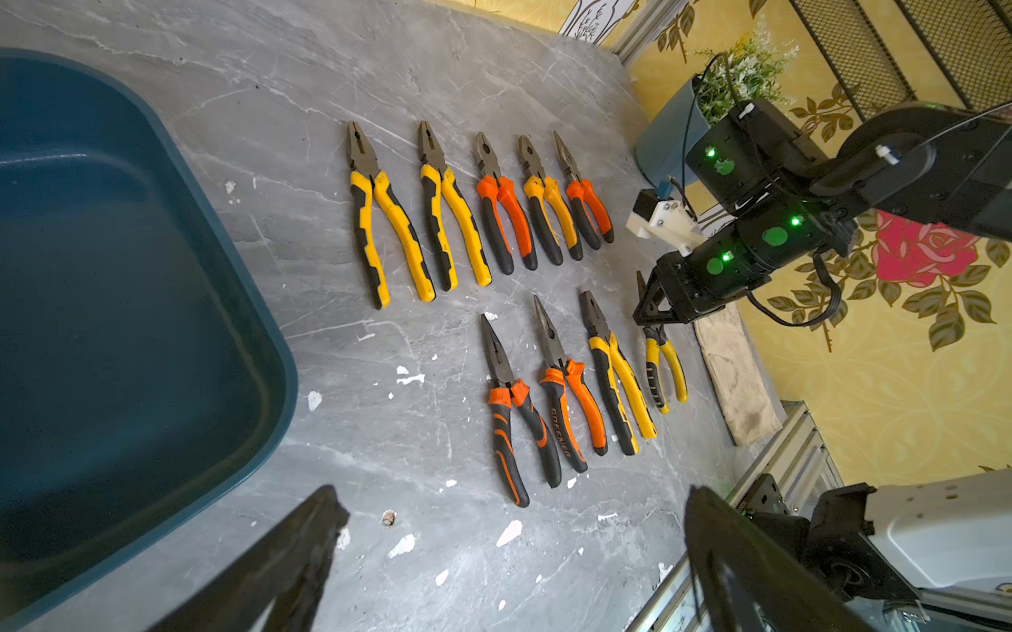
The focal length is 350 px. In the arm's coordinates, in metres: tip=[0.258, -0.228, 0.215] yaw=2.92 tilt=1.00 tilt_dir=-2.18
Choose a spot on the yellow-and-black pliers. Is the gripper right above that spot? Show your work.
Yellow-and-black pliers: pixel (370, 180)
Spot straight below the gripper: (363, 486)
Offset right in the picture ≈ -0.036 m
Offset up in the picture ≈ 0.237 m
Picture right, in the arm's axes = (cos(yaw), sin(yaw)) = (cos(2.92), sin(2.92)) = (-0.976, 0.220)
Picture up, in the arm's axes = (-sin(yaw), cos(yaw)) = (-0.220, -0.976)
Move = offset right * picture right + offset up * picture up = -0.036 * (-0.976, 0.220) + 0.237 * (-0.220, -0.976) = (-0.017, -0.239) m
New position = tip + move = (0.258, -0.228) + (-0.017, -0.239) = (0.241, -0.467) m
Length of the move = sqrt((-0.017)^2 + (-0.239)^2) = 0.240 m
Lined up (within 0.02 m)? 0.240 >= 0.02, so no
